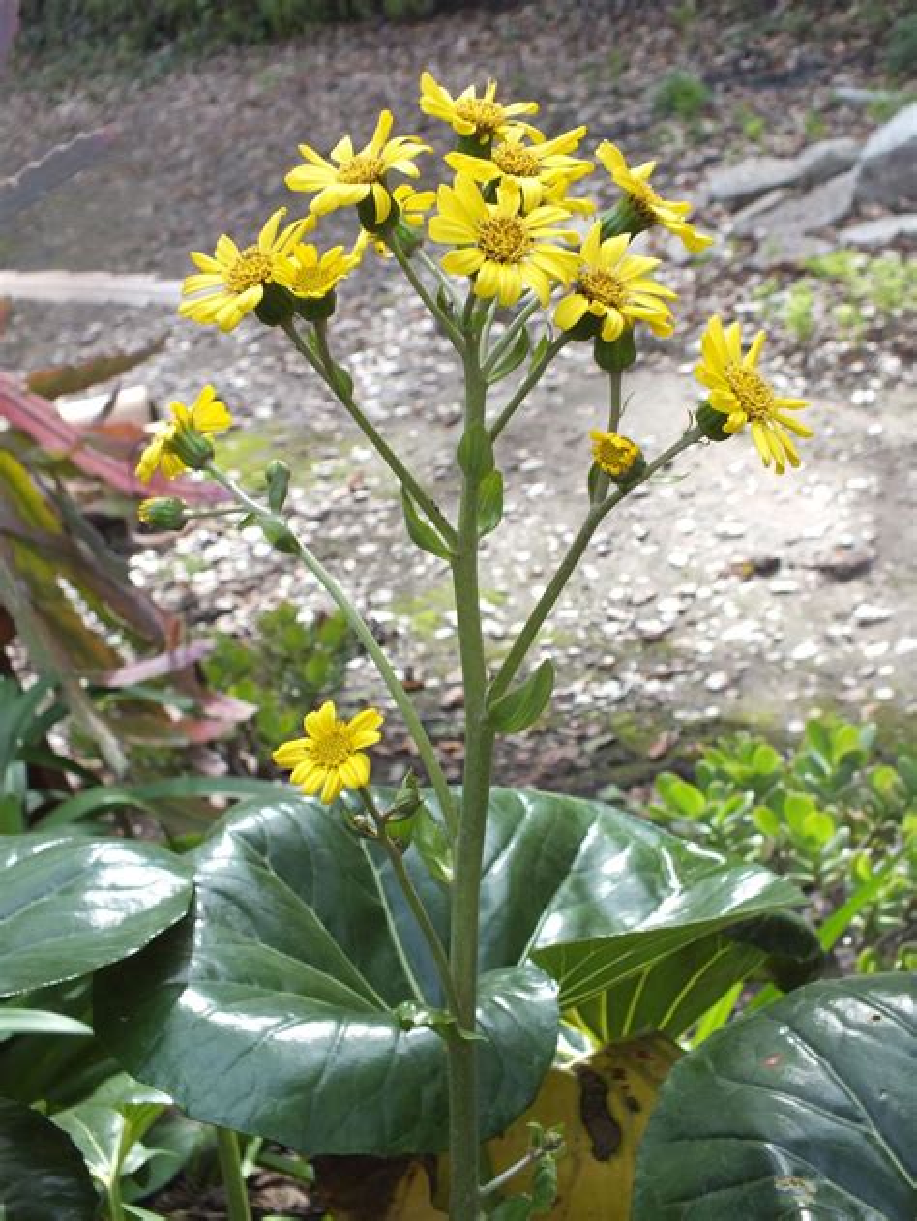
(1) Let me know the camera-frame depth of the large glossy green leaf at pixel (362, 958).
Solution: About 107.8 cm
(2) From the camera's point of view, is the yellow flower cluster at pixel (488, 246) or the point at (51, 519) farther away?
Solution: The point at (51, 519)
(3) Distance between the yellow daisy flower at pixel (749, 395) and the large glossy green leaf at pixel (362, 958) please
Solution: About 33.7 cm
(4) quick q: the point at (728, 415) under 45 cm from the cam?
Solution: No
